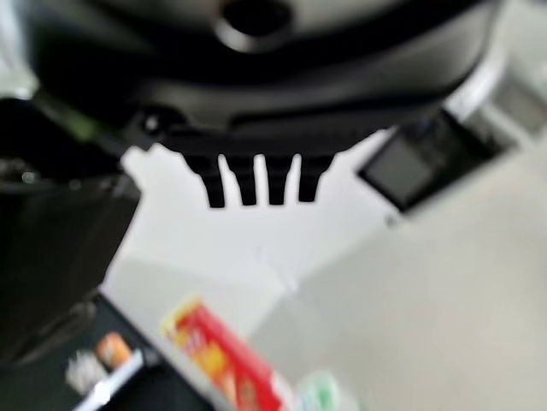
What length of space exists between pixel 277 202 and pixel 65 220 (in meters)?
0.084

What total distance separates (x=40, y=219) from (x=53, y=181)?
0.012 meters

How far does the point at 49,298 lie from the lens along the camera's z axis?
3.61 inches

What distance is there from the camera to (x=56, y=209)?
7.4cm

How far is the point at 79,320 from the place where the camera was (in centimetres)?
11.7

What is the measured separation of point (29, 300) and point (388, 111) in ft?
0.403

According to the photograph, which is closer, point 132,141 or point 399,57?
point 399,57

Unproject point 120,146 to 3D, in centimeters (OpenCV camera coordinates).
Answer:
(-4.8, -2.1, 8.1)

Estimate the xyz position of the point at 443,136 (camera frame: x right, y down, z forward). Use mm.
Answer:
(698, -317, 1055)

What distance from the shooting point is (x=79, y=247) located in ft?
0.282

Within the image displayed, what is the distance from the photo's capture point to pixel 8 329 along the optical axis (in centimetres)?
8.6

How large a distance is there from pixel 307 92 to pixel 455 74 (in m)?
0.029

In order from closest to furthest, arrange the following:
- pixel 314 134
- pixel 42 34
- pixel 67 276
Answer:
1. pixel 42 34
2. pixel 314 134
3. pixel 67 276

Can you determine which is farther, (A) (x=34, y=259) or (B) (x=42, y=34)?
(A) (x=34, y=259)

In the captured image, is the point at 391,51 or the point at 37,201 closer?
the point at 391,51

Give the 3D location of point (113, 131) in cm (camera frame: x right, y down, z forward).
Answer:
(-4.1, -2.1, 6.6)

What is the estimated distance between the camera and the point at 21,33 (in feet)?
0.145

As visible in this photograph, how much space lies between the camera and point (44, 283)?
0.086 meters

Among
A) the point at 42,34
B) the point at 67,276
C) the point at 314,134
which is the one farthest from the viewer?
the point at 67,276

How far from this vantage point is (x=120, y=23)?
4.3 cm

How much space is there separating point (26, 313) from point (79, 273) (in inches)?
0.84

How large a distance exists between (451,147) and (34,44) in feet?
4.264

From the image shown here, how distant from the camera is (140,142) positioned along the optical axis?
0.229ft
